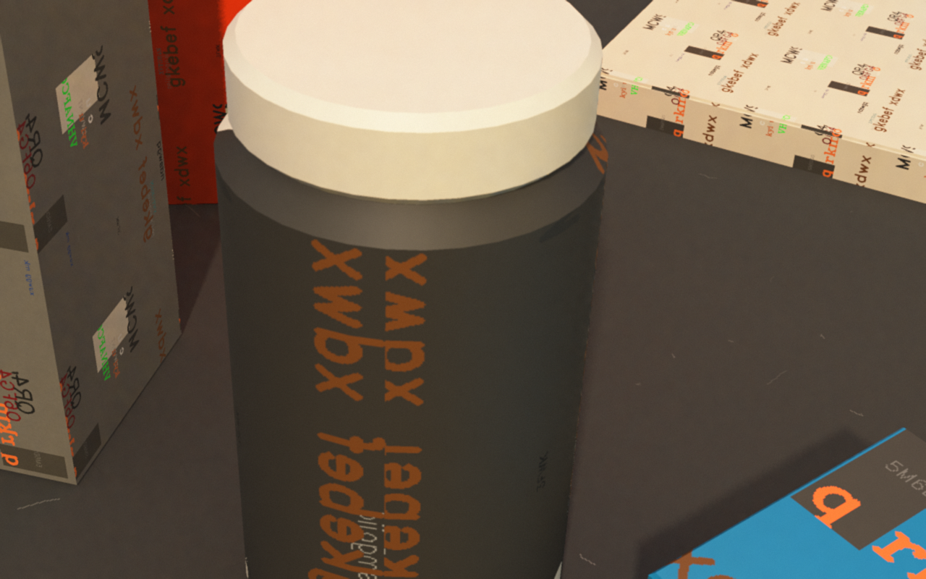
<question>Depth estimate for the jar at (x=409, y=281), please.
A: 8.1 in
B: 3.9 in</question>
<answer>A</answer>
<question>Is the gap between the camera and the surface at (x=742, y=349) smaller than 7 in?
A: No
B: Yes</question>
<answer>A</answer>
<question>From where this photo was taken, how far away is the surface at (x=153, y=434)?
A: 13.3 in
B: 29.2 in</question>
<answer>A</answer>
